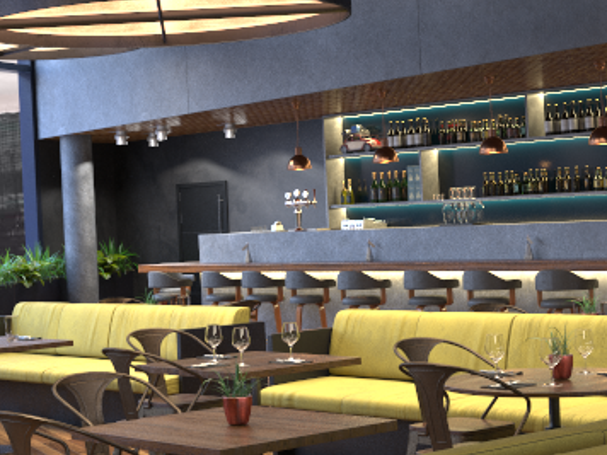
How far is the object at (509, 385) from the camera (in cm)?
669.5
